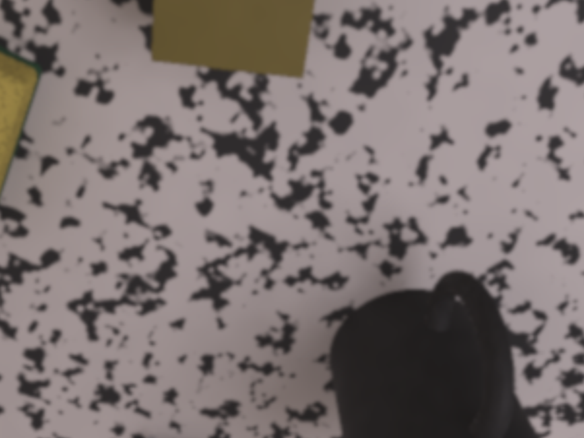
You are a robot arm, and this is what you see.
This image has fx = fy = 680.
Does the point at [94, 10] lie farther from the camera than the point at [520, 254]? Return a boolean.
false

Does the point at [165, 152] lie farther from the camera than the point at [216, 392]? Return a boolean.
false

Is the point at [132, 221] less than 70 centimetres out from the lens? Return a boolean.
true

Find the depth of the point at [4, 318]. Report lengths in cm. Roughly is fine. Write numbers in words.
thirty centimetres

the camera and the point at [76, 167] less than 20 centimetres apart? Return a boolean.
false

